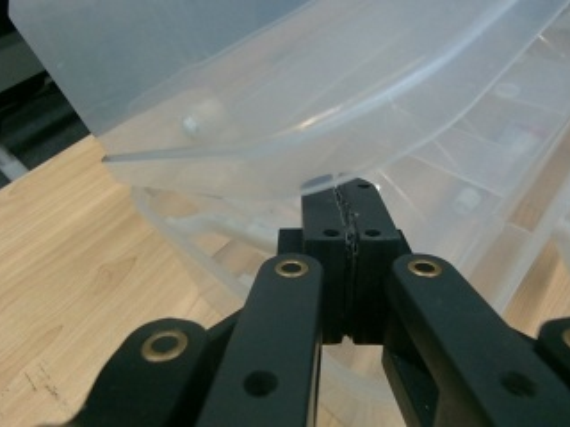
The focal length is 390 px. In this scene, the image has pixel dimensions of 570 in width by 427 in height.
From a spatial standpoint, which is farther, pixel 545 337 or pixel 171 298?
pixel 171 298

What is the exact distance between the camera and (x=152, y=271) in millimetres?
300

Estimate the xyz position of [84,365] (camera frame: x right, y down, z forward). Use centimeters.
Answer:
(-13.0, 9.9, 25.7)

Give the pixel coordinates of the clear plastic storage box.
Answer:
(392, 107)

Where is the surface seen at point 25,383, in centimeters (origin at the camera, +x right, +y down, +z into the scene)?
(-16.5, 10.8, 25.5)

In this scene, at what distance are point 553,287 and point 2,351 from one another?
1.224ft

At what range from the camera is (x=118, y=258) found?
312 mm

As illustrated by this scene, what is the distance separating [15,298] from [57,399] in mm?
98

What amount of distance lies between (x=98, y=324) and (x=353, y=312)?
24.1 centimetres

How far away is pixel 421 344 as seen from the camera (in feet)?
0.210

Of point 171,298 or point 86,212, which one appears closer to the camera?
point 171,298

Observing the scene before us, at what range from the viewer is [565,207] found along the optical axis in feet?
0.565

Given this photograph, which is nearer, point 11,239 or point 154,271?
point 154,271

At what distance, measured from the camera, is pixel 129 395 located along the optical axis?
0.172 feet

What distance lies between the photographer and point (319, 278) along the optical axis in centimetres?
7.5

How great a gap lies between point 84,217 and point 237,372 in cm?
33.8

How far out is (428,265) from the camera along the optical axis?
78 mm

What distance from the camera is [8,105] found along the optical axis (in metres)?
1.767
